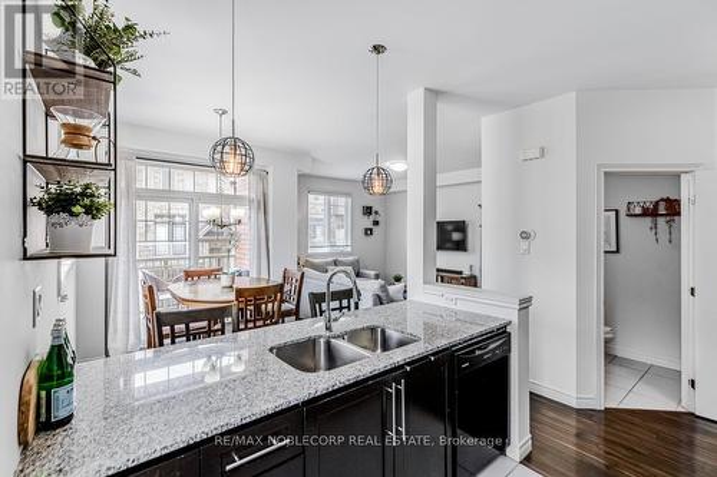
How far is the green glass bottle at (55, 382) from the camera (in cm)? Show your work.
Edges: (58, 319), (55, 429)
Real span ≈ 31.9 cm
Span in pixels = √((58 − 55)² + (429 − 319)²) = 110 px
Focal length ≈ 360 px
Distance from the camera = focal length × real span / span in pixels = 360 × 31.9 / 110 = 104.4 cm
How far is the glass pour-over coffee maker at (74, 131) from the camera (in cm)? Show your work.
Edges: (55, 120), (106, 120)
Real span ≈ 15.3 cm
Span in pixels = 106 − 55 = 51 px
Distance from the camera = focal length × real span / span in pixels = 360 × 15.3 / 51 = 108.0 cm
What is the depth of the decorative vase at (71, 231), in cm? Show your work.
Edges: (47, 233), (93, 233)
Real span ≈ 13.4 cm
Span in pixels = 93 − 47 = 46 px
Distance from the camera = focal length × real span / span in pixels = 360 × 13.4 / 46 = 104.9 cm
